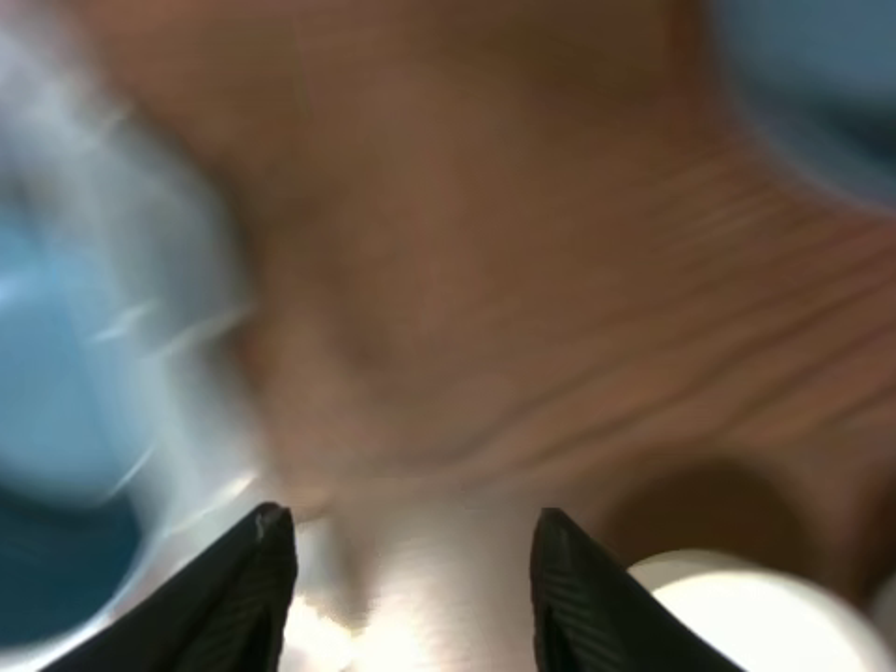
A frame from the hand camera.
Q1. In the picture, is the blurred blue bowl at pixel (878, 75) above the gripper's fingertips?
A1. Yes.

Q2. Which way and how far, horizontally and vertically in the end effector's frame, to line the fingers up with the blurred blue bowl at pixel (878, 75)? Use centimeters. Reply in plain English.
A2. The alignment correction needed for the blurred blue bowl at pixel (878, 75) in the tool frame is 19.5 cm to the right and 6.5 cm up.

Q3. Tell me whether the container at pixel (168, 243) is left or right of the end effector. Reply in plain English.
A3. To reach the container at pixel (168, 243), the hand has to go left.

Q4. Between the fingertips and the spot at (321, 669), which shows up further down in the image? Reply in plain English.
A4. In the image, the spot at (321, 669) appears further down.

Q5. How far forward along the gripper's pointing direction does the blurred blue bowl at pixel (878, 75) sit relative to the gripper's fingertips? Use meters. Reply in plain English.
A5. Moving straight along its axis, the tool tip reaches the level of the blurred blue bowl at pixel (878, 75) after 0.201 m.

